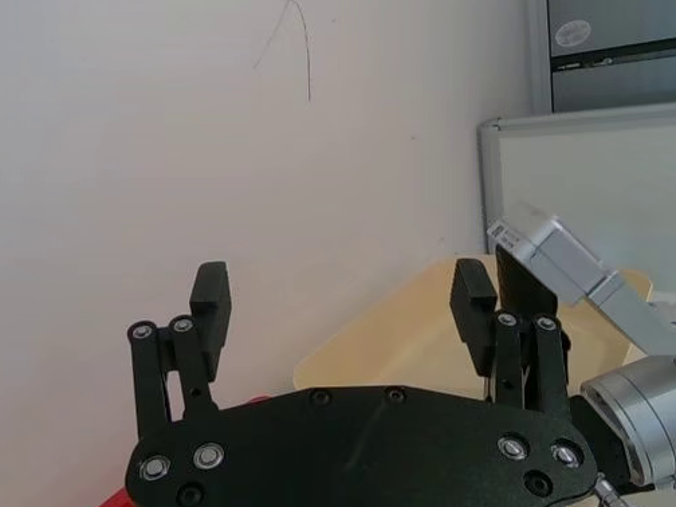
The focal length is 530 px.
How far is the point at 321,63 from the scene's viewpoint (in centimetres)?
60.8

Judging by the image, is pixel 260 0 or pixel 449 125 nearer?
pixel 260 0

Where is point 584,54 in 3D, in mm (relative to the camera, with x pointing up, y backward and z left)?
(505, -1311, -624)

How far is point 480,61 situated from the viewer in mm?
1017

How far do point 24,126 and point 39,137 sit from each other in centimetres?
1.1

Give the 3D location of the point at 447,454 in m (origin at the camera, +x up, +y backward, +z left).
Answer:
(-0.044, -0.117, -0.024)

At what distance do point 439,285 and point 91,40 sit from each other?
54.6cm

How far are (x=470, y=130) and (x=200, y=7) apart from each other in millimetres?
649

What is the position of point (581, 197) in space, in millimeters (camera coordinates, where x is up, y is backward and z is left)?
(100, -939, -435)

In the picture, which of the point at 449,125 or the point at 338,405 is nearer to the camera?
the point at 338,405

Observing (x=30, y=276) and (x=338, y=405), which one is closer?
(x=338, y=405)

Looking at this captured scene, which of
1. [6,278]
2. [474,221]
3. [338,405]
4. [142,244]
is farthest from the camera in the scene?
[474,221]

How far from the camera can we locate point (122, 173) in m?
0.414

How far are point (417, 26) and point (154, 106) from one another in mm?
512

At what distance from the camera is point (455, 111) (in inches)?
36.66

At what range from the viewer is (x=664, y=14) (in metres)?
1.203

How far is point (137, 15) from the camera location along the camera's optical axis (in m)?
0.408

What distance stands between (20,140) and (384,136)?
0.486 m

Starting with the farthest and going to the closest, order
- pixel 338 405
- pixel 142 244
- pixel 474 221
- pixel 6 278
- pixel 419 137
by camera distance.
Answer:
1. pixel 474 221
2. pixel 419 137
3. pixel 142 244
4. pixel 6 278
5. pixel 338 405

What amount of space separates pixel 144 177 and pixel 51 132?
8.2 cm

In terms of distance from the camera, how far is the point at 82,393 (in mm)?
400

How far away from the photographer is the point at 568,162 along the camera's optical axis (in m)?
0.940

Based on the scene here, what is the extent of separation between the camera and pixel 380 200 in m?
0.736
